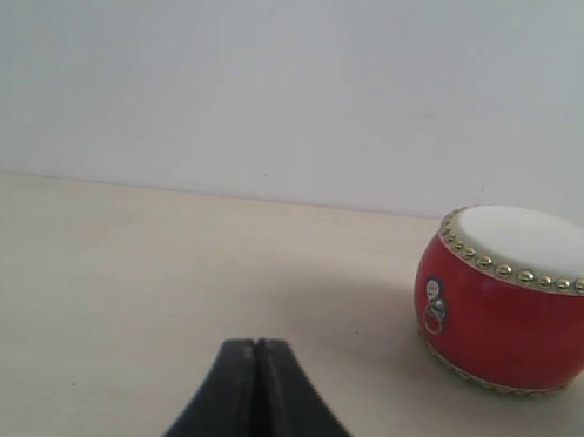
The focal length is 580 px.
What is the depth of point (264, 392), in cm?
9.3
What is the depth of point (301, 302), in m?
0.521
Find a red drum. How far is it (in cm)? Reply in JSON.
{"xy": [517, 286], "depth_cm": 38.9}
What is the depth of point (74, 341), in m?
0.447
